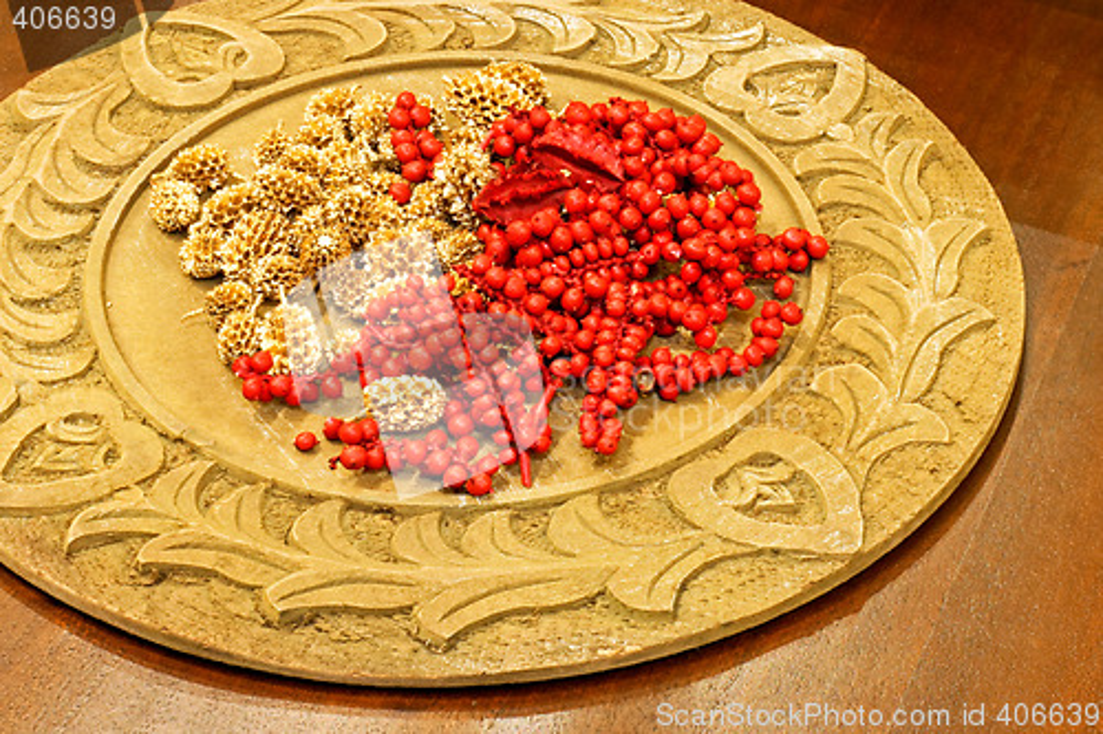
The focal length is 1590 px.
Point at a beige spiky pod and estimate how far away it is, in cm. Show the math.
Position in the image: (462, 179)
Endpoints: (457, 223), (468, 144)
Span in pixels = sqrt((468 - 457)^2 + (223 - 144)^2) = 80 px
Actual span ≈ 2.6 cm
Depth = focal length * actual span / span in pixels = 1590 * 2.6 / 80 = 51.7 cm
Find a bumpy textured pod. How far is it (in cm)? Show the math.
Position in the image: (404, 402)
Endpoints: (365, 402), (444, 402)
Span in pixels = 444 - 365 = 79 px
Actual span ≈ 2.4 cm
Depth = focal length * actual span / span in pixels = 1590 * 2.4 / 79 = 48.3 cm
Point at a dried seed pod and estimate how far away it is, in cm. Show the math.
Position in the image: (482, 98)
Endpoints: (446, 95), (530, 102)
Span in pixels = sqrt((530 - 446)^2 + (102 - 95)^2) = 84 px
Actual span ≈ 2.9 cm
Depth = focal length * actual span / span in pixels = 1590 * 2.9 / 84 = 54.9 cm
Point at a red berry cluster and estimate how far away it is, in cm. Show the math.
Position in the image: (565, 283)
Endpoints: (296, 441), (755, 186)
Span in pixels = sqrt((755 - 296)^2 + (441 - 186)^2) = 525 px
Actual span ≈ 16.7 cm
Depth = focal length * actual span / span in pixels = 1590 * 16.7 / 525 = 50.6 cm
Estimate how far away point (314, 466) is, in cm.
47.6
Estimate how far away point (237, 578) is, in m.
0.448
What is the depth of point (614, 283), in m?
0.505
